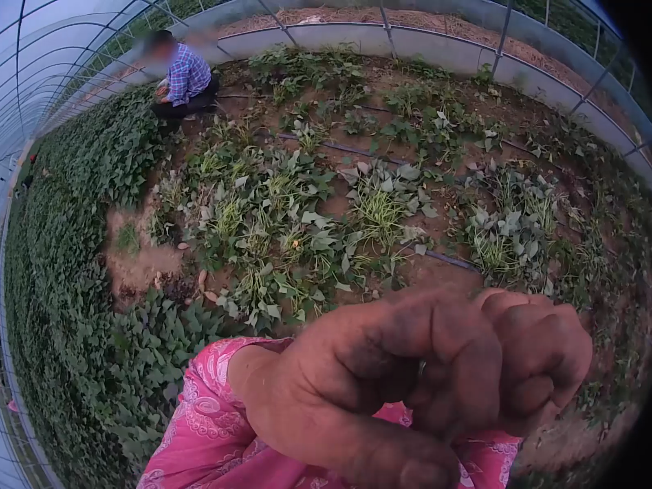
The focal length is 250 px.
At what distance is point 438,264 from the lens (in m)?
1.133

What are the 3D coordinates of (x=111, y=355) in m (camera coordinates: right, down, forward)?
(-1.439, 0.789, 1.118)

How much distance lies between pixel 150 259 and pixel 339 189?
1.460m

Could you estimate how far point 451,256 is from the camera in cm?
109.4

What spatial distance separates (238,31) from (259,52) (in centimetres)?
113.9

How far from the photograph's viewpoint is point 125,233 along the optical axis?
158.5 cm

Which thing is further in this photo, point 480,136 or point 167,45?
point 167,45

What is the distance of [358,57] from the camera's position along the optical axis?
1.423 metres

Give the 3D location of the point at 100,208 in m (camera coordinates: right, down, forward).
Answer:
(-2.168, -0.351, 1.677)

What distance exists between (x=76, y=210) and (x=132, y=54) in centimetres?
196.9

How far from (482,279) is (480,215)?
29.2 centimetres

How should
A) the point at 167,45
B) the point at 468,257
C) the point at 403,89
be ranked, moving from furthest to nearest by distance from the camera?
the point at 167,45 > the point at 403,89 > the point at 468,257

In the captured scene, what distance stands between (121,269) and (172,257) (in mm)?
576

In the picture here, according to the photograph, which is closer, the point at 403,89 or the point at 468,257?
the point at 468,257

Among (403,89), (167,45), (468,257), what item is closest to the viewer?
(468,257)

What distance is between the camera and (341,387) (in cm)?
7.5

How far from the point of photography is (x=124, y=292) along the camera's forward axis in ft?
4.378

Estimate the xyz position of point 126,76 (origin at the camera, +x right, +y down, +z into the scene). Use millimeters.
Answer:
(-2562, -2289, 1950)

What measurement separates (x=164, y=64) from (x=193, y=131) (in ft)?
3.362

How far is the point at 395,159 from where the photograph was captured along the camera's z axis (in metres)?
1.284

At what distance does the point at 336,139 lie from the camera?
4.556 ft

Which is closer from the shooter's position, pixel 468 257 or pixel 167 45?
pixel 468 257

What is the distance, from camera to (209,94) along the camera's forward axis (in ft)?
4.748
